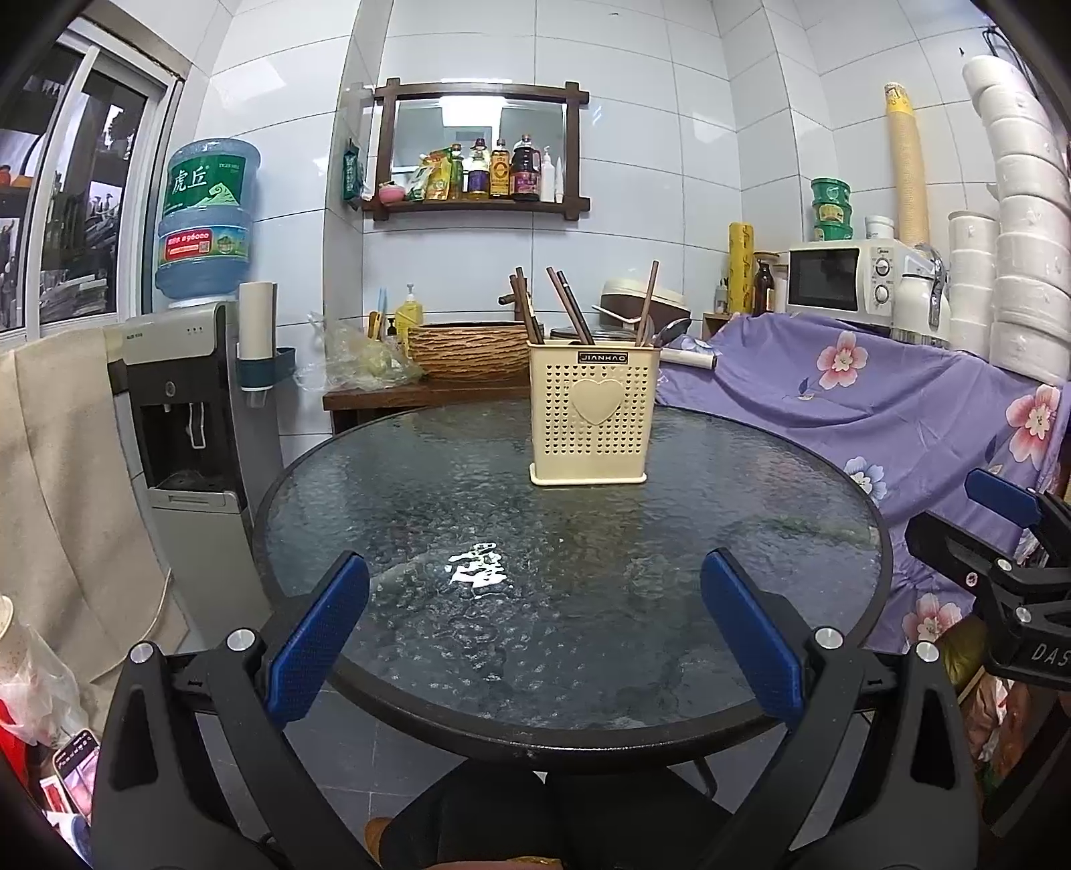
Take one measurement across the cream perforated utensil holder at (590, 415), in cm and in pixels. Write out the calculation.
Real span ~ 13.2 cm
Edges: (531, 414), (651, 413)
Span in the image = sqrt((651 - 531)**2 + (414 - 413)**2) = 120 px
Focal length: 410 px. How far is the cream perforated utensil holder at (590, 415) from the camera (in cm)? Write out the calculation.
Distance = focal length * real span / span in the image = 410 * 13.2 / 120 = 45.1 cm
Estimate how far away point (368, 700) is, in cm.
18.4
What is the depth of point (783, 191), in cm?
113.7
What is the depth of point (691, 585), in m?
0.28
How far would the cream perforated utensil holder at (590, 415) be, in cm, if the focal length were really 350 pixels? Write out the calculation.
Distance = focal length * real span / span in the image = 350 * 13.2 / 120 = 38.5 cm
